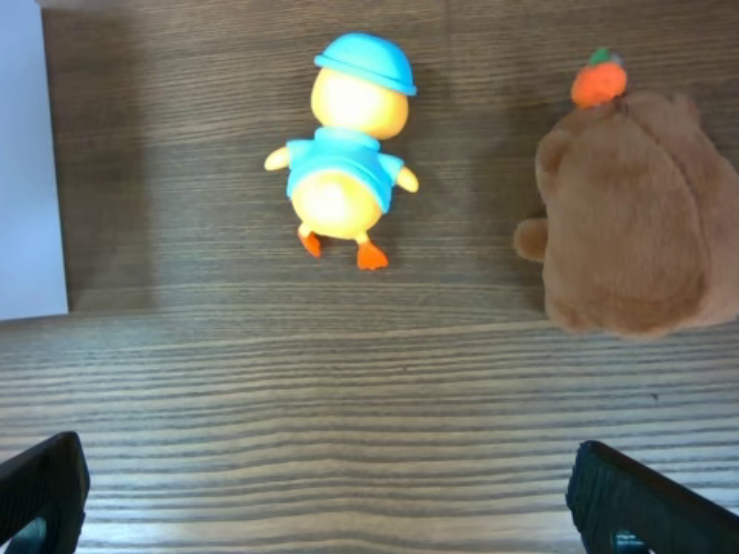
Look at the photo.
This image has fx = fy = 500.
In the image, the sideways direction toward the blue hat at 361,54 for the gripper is right.
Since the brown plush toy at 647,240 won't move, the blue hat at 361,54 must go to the right in the image to meet it.
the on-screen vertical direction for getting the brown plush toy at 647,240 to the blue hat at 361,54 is up
